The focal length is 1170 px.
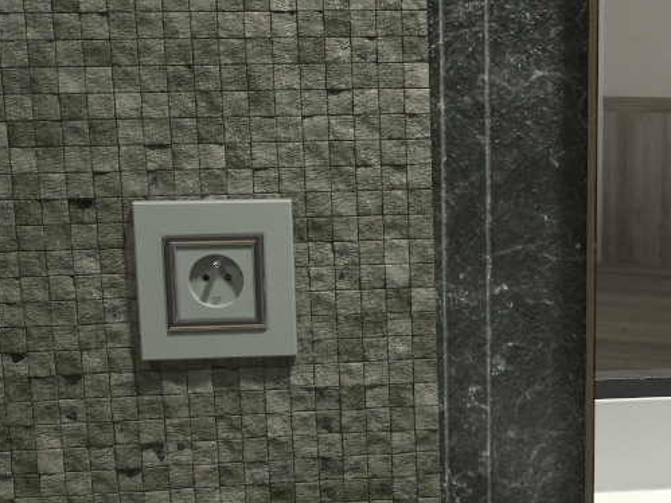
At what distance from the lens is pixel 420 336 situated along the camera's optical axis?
99 centimetres

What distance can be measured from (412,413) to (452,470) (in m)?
0.06

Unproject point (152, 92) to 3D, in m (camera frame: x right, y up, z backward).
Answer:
(-0.14, 0.13, -0.96)

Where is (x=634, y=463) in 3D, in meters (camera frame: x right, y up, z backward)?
(0.25, -0.18, -0.95)

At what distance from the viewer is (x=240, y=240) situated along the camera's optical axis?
3.14 ft

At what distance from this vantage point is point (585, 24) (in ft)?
3.08

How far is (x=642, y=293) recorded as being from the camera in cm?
93

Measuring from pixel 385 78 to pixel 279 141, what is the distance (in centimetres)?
10

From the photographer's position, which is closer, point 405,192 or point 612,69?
point 612,69

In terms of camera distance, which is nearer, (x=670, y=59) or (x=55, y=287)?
(x=670, y=59)

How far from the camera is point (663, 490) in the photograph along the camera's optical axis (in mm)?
955

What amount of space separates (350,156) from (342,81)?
0.06m

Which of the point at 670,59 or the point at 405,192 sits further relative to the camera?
the point at 405,192

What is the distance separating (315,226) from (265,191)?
0.05m

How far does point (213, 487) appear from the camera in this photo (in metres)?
1.01

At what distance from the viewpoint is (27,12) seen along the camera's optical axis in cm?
95

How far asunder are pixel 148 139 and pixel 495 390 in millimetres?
349

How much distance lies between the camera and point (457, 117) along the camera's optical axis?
954mm

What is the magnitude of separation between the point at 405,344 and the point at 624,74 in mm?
287

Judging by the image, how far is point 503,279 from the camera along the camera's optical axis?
0.98 m

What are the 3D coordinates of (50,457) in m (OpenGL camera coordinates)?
(-0.23, -0.17, -1.01)
